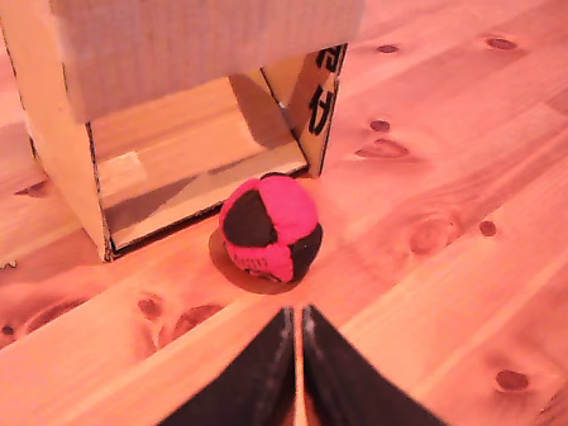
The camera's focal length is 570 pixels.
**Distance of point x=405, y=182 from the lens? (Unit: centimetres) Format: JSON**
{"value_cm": 38.0}

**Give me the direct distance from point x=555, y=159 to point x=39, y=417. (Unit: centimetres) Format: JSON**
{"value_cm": 36.4}

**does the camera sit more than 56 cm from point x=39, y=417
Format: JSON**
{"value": false}

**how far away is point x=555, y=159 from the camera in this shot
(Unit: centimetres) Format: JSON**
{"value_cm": 41.1}

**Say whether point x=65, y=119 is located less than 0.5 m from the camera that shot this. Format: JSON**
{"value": true}

